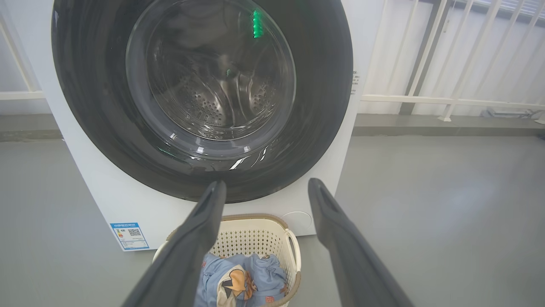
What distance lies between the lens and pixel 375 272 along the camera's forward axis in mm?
61

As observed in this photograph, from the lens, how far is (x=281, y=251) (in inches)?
20.37

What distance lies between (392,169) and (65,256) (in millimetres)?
1226

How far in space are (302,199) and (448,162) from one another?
0.990m

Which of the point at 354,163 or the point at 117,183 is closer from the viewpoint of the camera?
the point at 117,183

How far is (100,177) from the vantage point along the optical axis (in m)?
0.421

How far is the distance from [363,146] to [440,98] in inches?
24.73

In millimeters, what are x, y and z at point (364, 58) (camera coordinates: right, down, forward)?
(172, -169, 385)

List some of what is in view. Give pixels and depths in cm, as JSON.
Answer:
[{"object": "clothes", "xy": [263, 276], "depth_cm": 41.8}, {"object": "cream basket", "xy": [255, 232], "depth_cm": 54.6}, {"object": "white railing", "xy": [446, 99], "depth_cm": 128.2}, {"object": "white washing machine", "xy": [106, 200], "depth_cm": 45.2}]

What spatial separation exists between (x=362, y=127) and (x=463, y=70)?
2.215ft

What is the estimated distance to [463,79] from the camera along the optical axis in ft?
3.918

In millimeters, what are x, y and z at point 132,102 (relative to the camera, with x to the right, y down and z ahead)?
(-243, -83, 363)

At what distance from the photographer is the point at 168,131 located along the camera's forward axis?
41.3 cm

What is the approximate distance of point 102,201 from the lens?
1.477 feet

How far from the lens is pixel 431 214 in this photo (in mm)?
749

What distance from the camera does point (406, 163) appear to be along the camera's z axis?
1.045 m

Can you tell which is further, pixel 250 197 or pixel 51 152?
pixel 51 152
